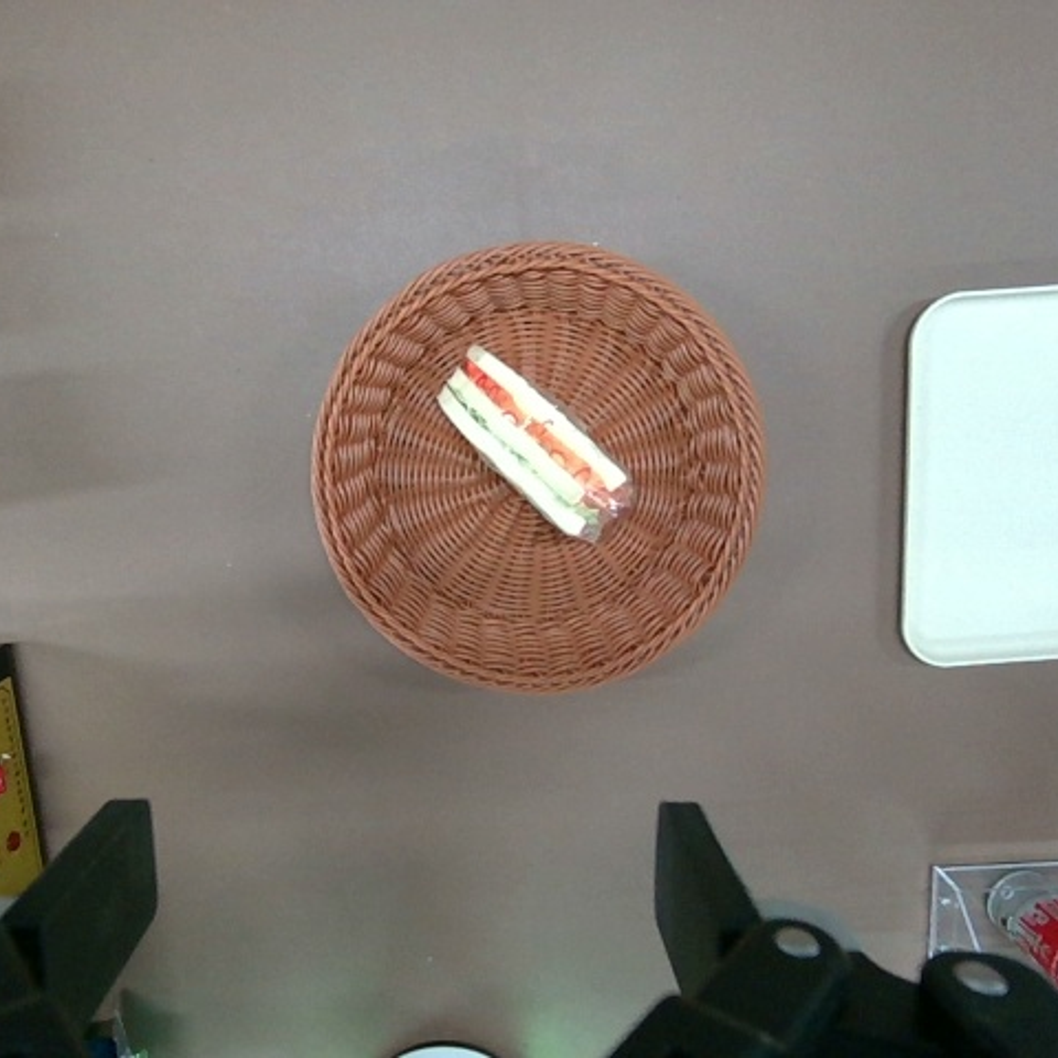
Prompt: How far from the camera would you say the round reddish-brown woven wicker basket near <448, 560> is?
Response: 61 cm

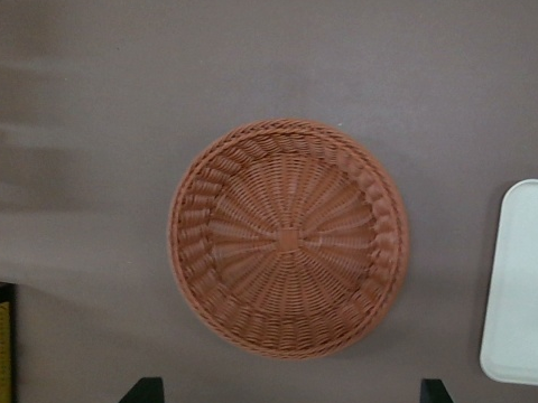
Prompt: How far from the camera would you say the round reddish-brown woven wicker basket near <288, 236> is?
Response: 56 cm

